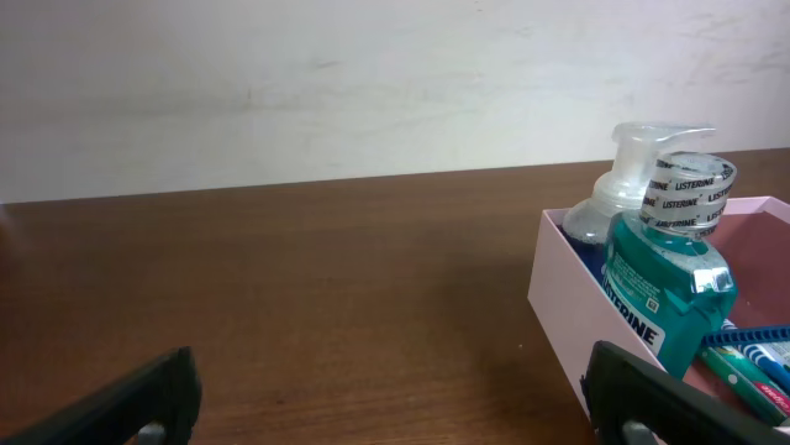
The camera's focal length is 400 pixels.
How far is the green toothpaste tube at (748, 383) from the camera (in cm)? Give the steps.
Physical size ≈ 2.2 cm
Opposite edges: (738, 394), (761, 371)
Apparent size = sqrt((761 - 738)^2 + (394 - 371)^2) = 33 px
Distance = focal length * physical size / apparent size = 400 * 2.2 / 33 = 26.7 cm
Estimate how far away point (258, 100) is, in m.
0.56
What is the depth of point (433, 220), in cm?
49.7
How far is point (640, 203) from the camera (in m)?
0.27
